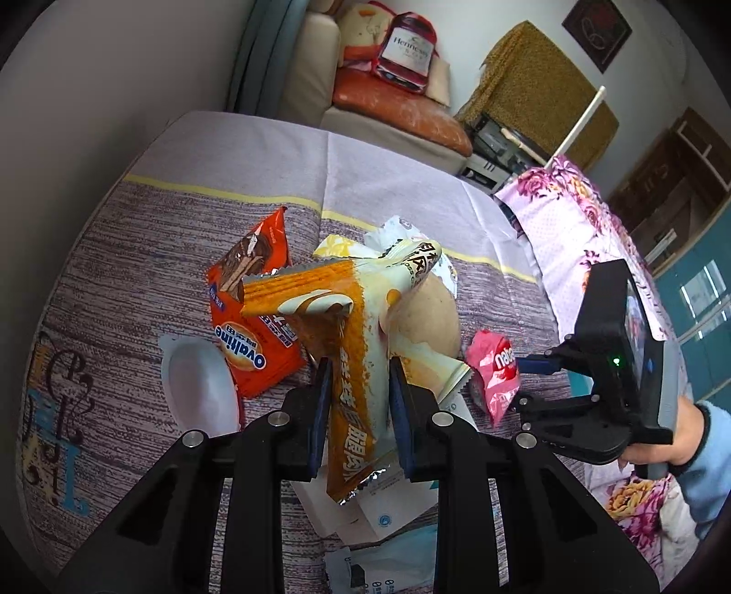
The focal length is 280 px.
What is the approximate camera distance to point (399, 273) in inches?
4.28

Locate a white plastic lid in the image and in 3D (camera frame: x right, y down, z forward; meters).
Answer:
(201, 388), at (-0.093, 0.054, 0.143)

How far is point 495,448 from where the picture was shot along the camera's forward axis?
0.220 feet

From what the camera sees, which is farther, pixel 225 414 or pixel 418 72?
pixel 418 72

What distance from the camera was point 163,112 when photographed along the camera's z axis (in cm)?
36.5

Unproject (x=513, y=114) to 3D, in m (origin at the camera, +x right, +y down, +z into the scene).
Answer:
(0.966, -1.135, 1.261)

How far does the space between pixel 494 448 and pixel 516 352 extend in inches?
9.99

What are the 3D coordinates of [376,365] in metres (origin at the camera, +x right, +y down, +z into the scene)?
(0.007, 0.024, 0.096)

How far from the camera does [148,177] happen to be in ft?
0.701

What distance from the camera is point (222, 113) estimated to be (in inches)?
12.49

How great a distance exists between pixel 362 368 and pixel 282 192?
230 millimetres

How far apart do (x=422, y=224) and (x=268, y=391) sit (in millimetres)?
260

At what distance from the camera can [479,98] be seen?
3.903 feet

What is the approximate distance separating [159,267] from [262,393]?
12.9 cm

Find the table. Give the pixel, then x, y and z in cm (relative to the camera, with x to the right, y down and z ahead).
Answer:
(137, 238), at (-18.7, -5.1, 18.2)

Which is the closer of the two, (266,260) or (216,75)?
(266,260)

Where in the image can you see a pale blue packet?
(383, 563)

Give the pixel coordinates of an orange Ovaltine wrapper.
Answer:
[248, 320]

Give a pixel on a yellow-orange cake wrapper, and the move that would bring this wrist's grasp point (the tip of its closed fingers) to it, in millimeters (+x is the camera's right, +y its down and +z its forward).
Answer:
[351,347], offset (-2, -18, -35)

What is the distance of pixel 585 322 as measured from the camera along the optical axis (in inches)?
4.22

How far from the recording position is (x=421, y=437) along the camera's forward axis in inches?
2.80

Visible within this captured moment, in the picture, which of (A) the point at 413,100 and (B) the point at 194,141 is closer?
(B) the point at 194,141
